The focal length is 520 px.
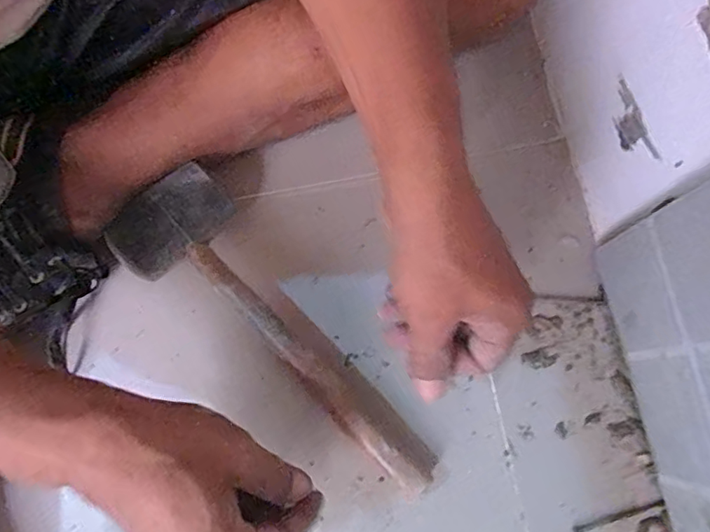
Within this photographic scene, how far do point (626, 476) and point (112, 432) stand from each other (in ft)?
1.12

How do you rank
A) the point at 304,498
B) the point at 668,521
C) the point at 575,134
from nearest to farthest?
the point at 304,498, the point at 668,521, the point at 575,134

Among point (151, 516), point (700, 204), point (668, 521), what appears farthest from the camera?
point (668, 521)

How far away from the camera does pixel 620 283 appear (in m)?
0.37

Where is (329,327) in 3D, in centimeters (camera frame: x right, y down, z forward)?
(-2.0, 4.9, 40.8)

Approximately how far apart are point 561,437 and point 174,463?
0.27 m

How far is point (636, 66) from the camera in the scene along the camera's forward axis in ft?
1.08

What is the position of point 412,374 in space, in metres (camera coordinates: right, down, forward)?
(0.036, 0.068, 0.326)

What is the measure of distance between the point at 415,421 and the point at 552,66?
1.016 feet

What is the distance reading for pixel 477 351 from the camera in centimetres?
31.7

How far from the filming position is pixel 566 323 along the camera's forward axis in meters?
0.40

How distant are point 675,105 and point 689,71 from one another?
0.02 meters

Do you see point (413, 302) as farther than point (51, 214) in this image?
No

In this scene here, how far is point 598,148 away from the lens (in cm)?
39.2

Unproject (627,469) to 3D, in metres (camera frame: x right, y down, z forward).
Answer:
(0.196, 0.146, 0.372)

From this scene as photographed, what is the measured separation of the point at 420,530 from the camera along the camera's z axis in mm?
369

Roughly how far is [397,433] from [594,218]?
0.742ft

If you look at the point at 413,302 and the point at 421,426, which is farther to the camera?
the point at 421,426

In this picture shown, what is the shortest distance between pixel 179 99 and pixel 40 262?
154mm

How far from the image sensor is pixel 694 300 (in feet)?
0.96

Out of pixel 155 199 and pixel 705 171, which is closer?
pixel 705 171

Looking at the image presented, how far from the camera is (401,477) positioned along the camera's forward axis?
0.35 metres

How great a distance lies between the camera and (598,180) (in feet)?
1.30
